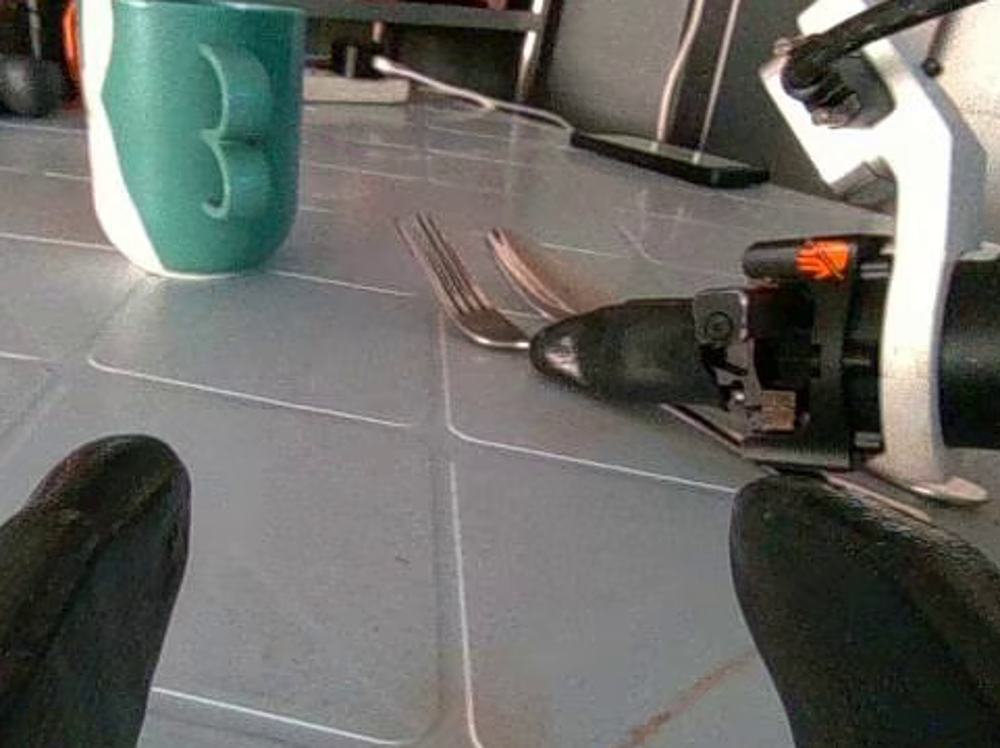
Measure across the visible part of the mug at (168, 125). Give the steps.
True size: about 7.2 cm
Edge pixels: (86, 125), (300, 125)
Apparent size = 300 - 86 = 214 px
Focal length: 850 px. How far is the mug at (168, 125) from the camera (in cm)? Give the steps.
Depth = focal length * true size / apparent size = 850 * 7.2 / 214 = 28.6 cm
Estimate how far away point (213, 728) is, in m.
0.137
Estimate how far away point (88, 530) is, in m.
0.074
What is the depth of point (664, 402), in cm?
24.1
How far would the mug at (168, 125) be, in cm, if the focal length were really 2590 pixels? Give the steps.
Depth = focal length * true size / apparent size = 2590 * 7.2 / 214 = 87.1 cm
